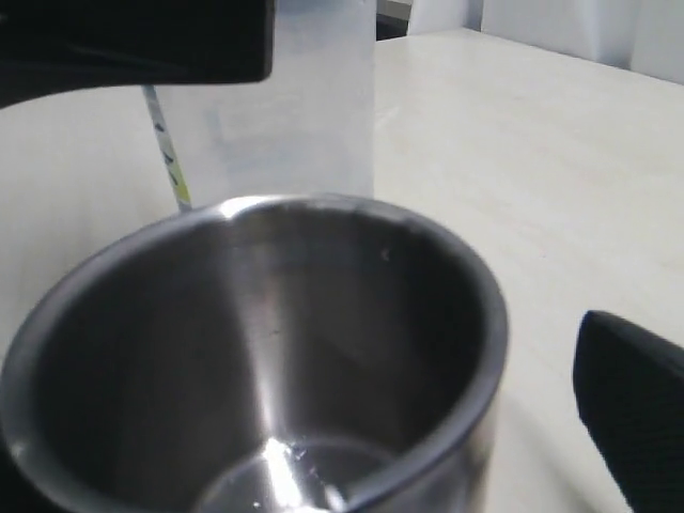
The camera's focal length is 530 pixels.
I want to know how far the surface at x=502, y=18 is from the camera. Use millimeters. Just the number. 652
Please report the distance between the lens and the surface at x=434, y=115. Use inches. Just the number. 17.0
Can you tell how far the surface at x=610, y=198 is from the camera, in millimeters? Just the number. 303
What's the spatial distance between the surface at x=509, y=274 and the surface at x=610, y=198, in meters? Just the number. 0.104
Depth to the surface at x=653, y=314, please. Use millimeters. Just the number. 218
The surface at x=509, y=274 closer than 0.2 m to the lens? no
